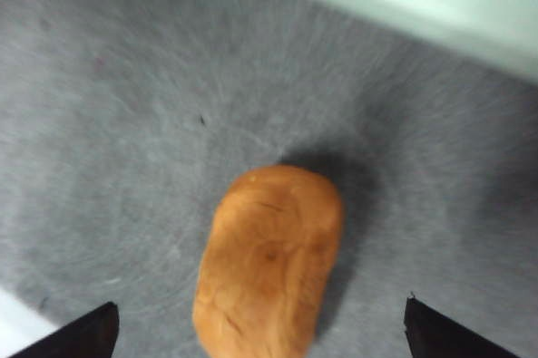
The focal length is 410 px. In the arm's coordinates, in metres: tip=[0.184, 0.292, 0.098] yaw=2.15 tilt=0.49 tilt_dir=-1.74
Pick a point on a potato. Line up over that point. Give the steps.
Potato: pixel (268, 273)
Where the gripper would land: (285, 298)
Offset right in the picture ≈ -0.008 m
Offset up in the picture ≈ 0.009 m
Picture right, in the arm's axes = (cos(yaw), sin(yaw)) = (cos(2.15), sin(2.15)) = (-0.547, 0.837)
Picture up, in the arm's axes = (-sin(yaw), cos(yaw)) = (-0.837, -0.547)
Move = offset right * picture right + offset up * picture up = -0.008 * (-0.547, 0.837) + 0.009 * (-0.837, -0.547) = (-0.003, -0.012) m
Target = tip + move = (0.184, 0.292) + (-0.003, -0.012) = (0.181, 0.280) m
Length of the move = sqrt((-0.003)^2 + (-0.012)^2) = 0.012 m
Lined up before the move (within 0.02 m)? 0.012 < 0.02, so yes
